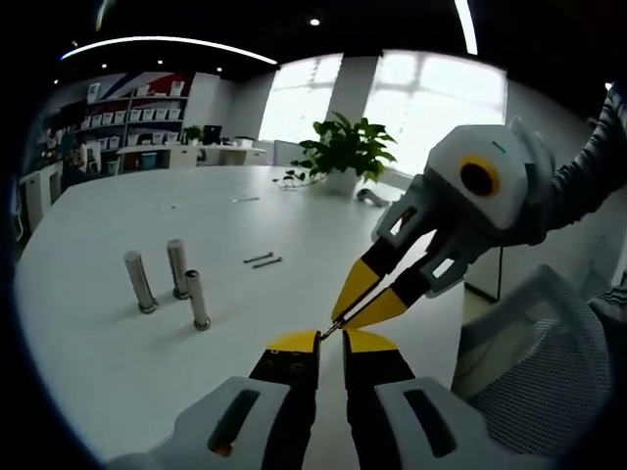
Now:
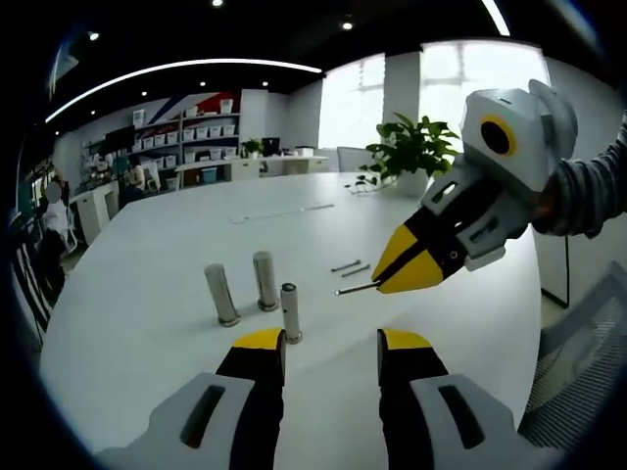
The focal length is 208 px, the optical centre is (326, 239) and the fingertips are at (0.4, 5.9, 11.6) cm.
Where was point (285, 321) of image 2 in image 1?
[193, 307]
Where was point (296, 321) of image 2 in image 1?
[203, 308]
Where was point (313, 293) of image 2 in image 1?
[224, 282]
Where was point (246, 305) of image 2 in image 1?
[163, 292]
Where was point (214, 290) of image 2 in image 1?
[133, 277]
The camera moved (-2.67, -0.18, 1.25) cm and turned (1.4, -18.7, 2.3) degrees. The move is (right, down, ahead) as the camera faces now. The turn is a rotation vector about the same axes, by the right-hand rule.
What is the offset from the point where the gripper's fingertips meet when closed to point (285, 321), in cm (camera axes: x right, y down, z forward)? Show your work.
Match in image 1: (193, 307)
Lens distortion: too large to triangulate
Depth by eye ≈ 16.9 cm
Right of the camera ≈ -3.6 cm
Down from the camera ≈ 7.1 cm
Offset = (right, down, depth) - fingertips = (-3.6, 7.1, 16.9) - (0.4, 5.9, 11.6) = (-4.0, 1.2, 5.3) cm
Between the fingers? no
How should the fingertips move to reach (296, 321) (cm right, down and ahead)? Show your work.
Match in image 1: (203, 308)
Lens distortion: too large to triangulate
Depth by eye ≈ 17.0 cm
Right of the camera ≈ -2.6 cm
Down from the camera ≈ 7.1 cm
Offset = (right, down, depth) - fingertips = (-2.6, 7.1, 17.0) - (0.4, 5.9, 11.6) = (-3.0, 1.2, 5.4) cm
Between the fingers? no
